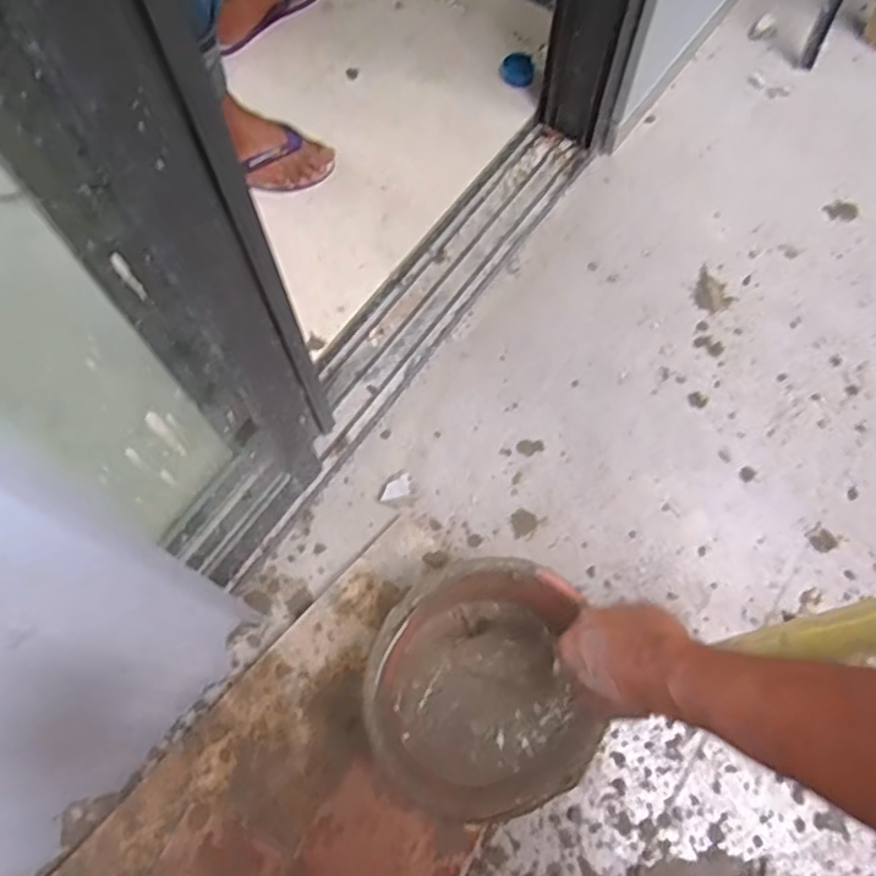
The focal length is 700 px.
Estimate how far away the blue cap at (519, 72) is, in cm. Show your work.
Opposite edges: (516, 52), (516, 88)
Real size: about 5.9 cm
Size in the image = 88 - 52 = 36 px
Distance = focal length * real size / size in the image = 700 * 5.9 / 36 = 114.7 cm
